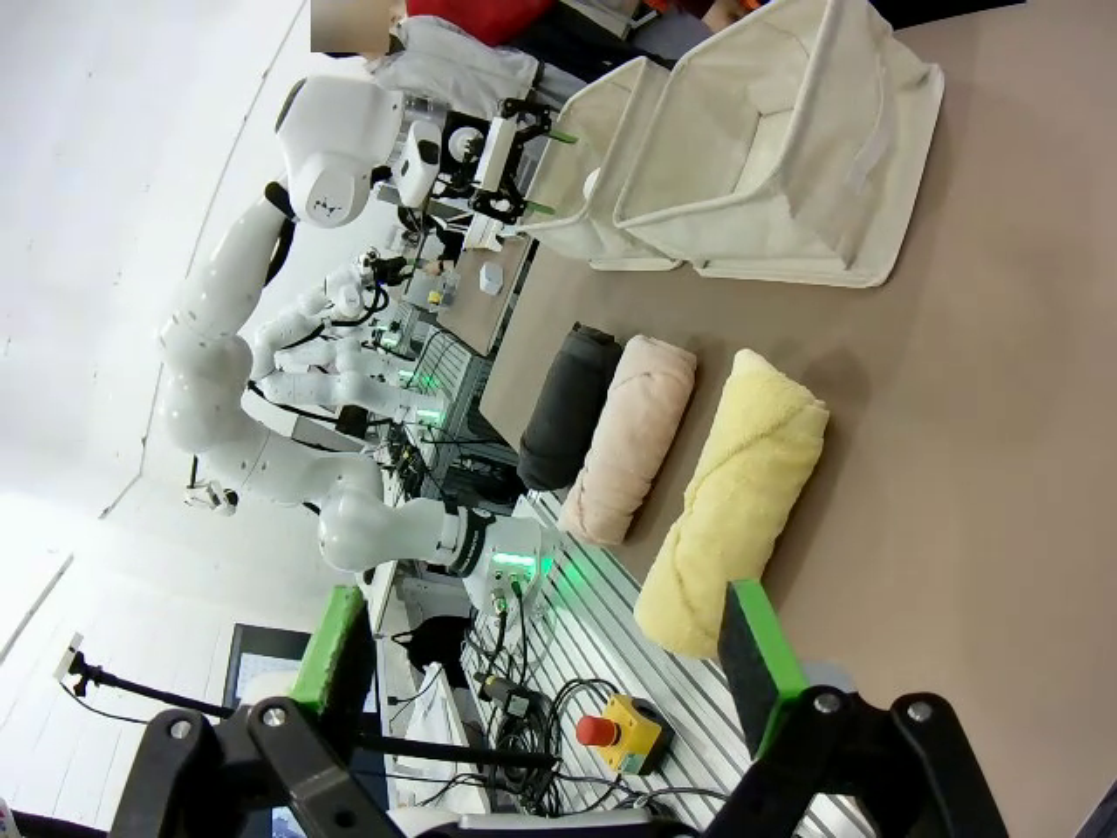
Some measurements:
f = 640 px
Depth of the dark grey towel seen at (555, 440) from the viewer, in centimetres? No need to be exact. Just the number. 76
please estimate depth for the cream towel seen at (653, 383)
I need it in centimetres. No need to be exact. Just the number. 59
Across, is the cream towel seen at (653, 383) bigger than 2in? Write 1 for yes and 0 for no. 1
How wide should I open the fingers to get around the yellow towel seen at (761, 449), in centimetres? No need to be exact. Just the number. 8
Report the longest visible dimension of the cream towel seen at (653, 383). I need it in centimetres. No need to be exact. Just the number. 21
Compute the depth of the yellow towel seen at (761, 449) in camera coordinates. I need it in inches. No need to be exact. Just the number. 17
